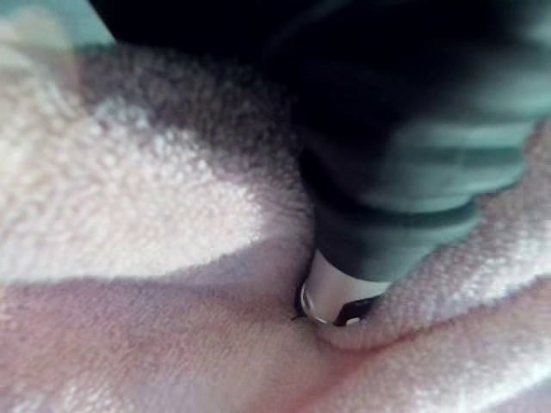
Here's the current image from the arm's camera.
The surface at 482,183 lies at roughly three inches from the camera.
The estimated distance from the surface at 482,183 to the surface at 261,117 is three inches.
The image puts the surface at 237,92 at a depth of four inches.
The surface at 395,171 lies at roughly three inches from the camera.
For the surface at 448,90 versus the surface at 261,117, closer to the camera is the surface at 448,90.
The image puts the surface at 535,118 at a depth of three inches.
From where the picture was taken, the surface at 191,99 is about four inches away.
